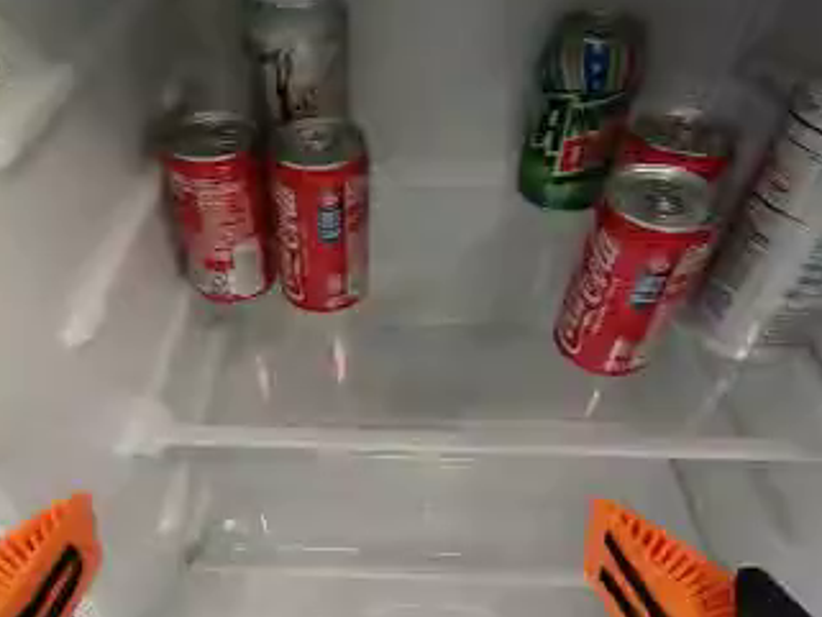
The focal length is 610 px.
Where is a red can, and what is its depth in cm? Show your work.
Position in the image: (644, 254)
Opposite edges: (600, 372), (675, 170)
Apparent span = sqrt((675 - 600)^2 + (372 - 170)^2) = 215 px
Actual span ≈ 11.0 cm
Distance = focal length * actual span / apparent span = 610 * 11.0 / 215 = 31.2 cm
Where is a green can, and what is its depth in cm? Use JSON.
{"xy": [587, 75], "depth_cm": 38.2}
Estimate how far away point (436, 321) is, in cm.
58.8
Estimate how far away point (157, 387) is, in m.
0.35
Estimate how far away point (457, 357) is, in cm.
58.1
